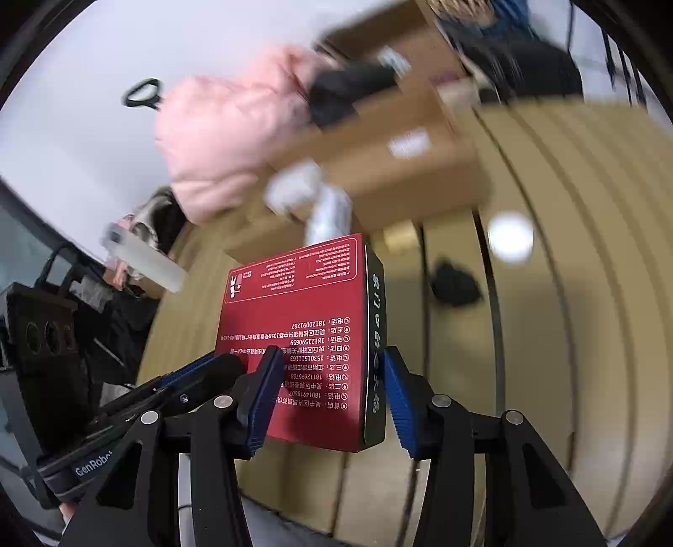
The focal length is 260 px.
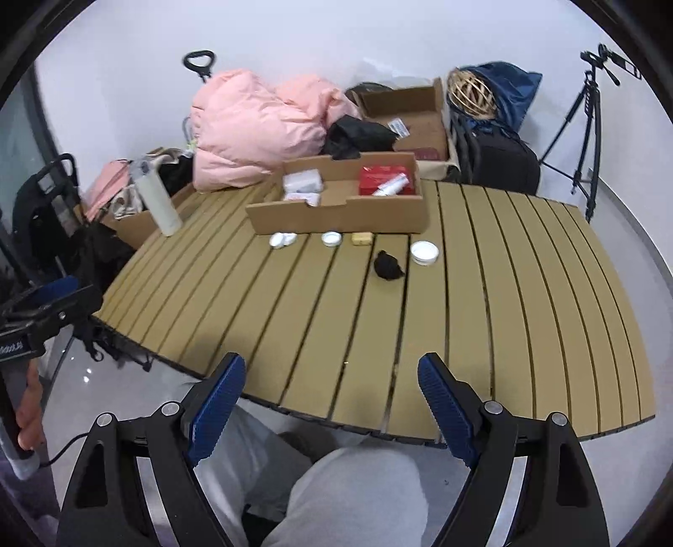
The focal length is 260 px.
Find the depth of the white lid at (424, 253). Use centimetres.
35.8 cm.
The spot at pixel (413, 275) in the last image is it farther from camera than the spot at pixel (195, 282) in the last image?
No.
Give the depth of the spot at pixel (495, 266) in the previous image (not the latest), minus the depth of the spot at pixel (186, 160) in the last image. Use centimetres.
-58.1 cm.
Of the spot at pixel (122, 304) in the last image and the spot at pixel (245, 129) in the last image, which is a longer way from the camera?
The spot at pixel (245, 129) in the last image.
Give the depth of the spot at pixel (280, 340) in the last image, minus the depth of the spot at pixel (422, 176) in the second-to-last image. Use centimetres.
12.3 cm.
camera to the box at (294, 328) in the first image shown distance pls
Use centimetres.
13.1 cm.
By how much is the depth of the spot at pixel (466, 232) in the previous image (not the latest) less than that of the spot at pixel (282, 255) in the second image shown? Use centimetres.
21.9 cm.
